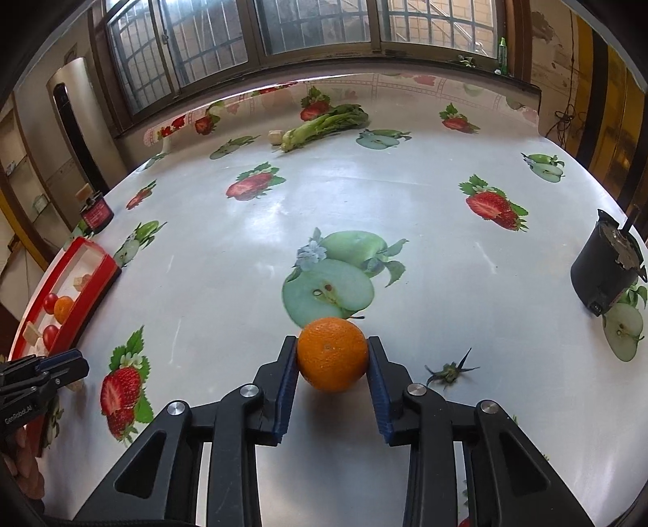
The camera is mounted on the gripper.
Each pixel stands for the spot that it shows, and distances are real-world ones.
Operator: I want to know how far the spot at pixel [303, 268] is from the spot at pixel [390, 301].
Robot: 6.5 centimetres
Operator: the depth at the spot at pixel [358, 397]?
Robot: 11.9 centimetres
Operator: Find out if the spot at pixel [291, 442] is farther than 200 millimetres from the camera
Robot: No
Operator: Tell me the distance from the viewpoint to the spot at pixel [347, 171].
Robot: 25.7 centimetres
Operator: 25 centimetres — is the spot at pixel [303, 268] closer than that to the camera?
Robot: Yes
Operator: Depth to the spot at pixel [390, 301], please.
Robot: 15.3 centimetres
